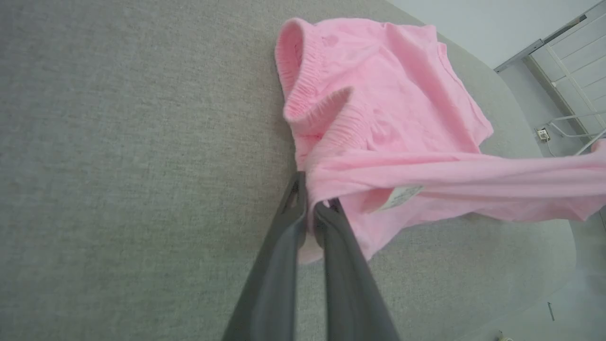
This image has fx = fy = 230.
is the camera less than 400mm away from the pink garment near (393, 95)
=> Yes
is the camera less than 300mm away from the spot at pixel (118, 265)
=> Yes
is the camera less than 300mm away from the spot at pixel (320, 89)
=> Yes
is the camera less than 250mm away from the spot at pixel (207, 174)
=> Yes
is the camera less than 200mm away from the spot at pixel (521, 295)
=> No
is the camera less than 200mm away from the spot at pixel (61, 144)
=> Yes
what is distance of the spot at pixel (375, 101) to the camera
No need to be exact.
=> It's roughly 208mm from the lens.
